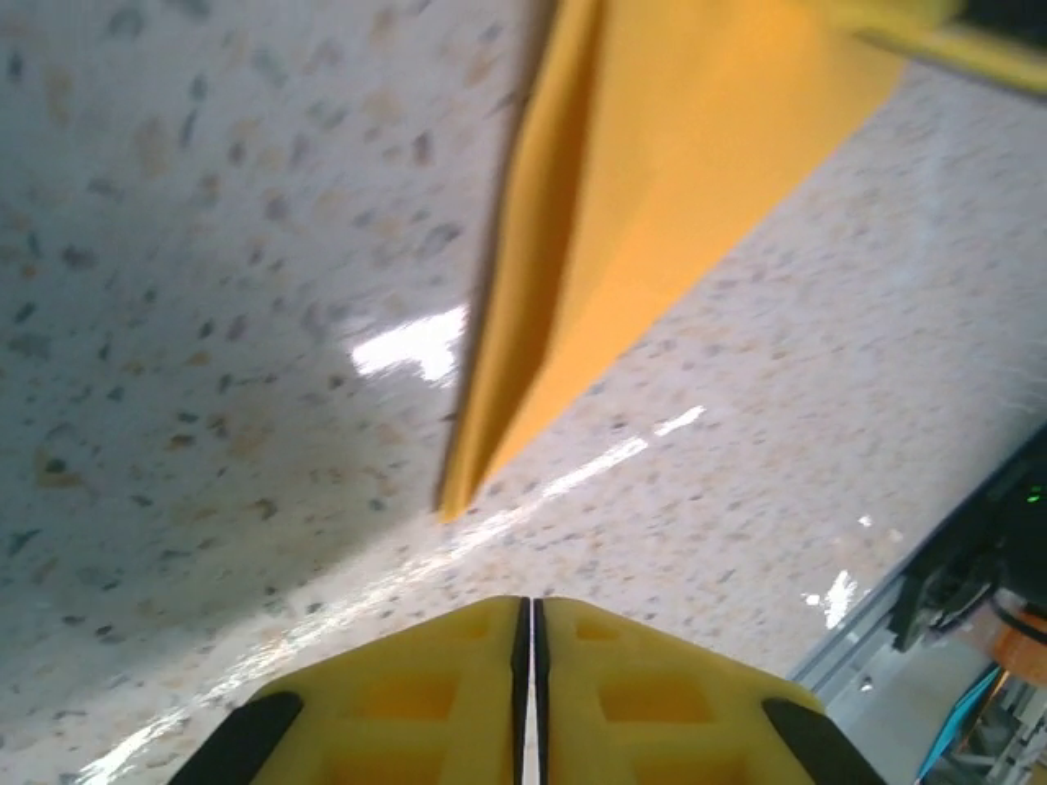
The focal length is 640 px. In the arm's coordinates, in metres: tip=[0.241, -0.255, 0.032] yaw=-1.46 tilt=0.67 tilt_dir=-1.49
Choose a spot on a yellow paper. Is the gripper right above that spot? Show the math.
Yellow paper: at (681, 113)
Where the gripper would land: (442, 534)
Offset right in the image ≈ 0.049 m
Offset up in the image ≈ 0.065 m
Image right, in the arm's axes = (cos(yaw), sin(yaw)) = (cos(-1.46), sin(-1.46)) = (0.111, -0.994)
Image up, in the arm's axes = (-sin(yaw), cos(yaw)) = (0.994, 0.111)
Move = offset right × image right + offset up × image up = 0.049 × (0.111, -0.994) + 0.065 × (0.994, 0.111) = (0.070, -0.041) m
Goal = tip + move = (0.241, -0.255) + (0.070, -0.041) = (0.311, -0.296) m
Distance to move = √(0.070² + (-0.041)²) = 0.081 m
Lined up (within 0.02 m)? 0.081 ≥ 0.02, so no
